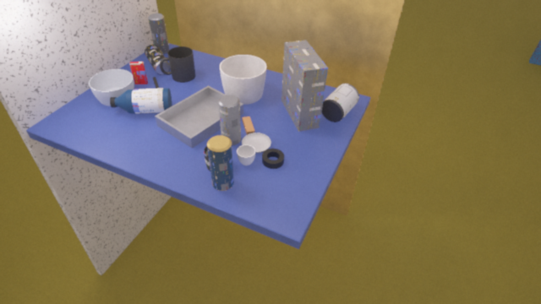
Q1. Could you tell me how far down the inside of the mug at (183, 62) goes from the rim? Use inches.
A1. 3.4 inches

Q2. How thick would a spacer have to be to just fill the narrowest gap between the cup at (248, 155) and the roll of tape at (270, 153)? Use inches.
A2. 0.7 inches

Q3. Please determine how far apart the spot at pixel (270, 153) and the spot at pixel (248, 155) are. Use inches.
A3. 2.3 inches

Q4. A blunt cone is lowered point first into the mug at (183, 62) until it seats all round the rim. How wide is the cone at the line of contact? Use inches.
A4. 3.0 inches

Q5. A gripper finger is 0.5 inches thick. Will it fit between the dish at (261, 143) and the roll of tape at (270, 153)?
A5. no

